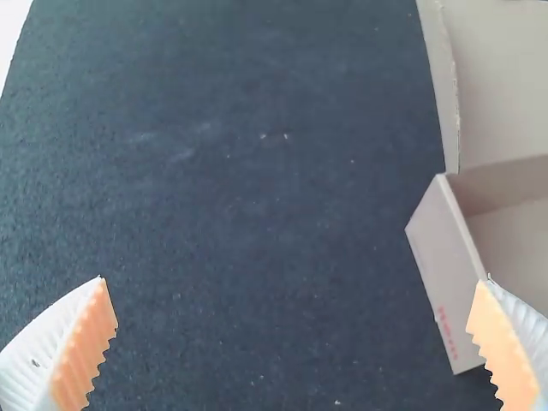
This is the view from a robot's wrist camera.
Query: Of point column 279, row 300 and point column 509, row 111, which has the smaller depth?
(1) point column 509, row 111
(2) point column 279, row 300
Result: (1)
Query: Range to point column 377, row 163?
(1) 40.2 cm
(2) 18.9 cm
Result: (1)
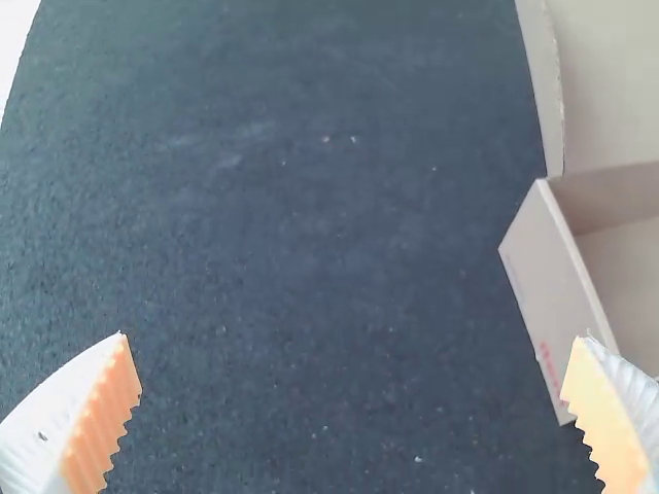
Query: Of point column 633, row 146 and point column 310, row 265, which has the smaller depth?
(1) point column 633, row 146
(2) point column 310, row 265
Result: (1)
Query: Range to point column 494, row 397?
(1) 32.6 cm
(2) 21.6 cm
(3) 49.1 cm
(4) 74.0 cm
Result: (1)
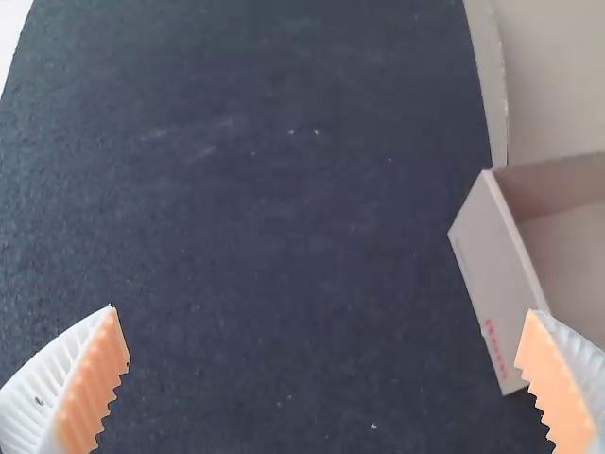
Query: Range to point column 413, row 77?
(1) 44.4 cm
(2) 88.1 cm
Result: (1)
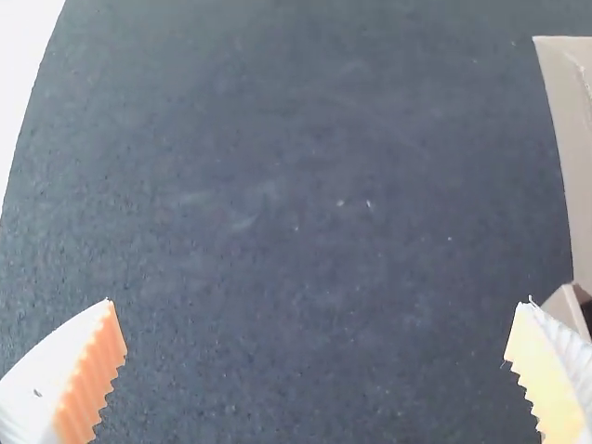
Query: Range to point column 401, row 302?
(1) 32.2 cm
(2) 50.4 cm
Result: (1)
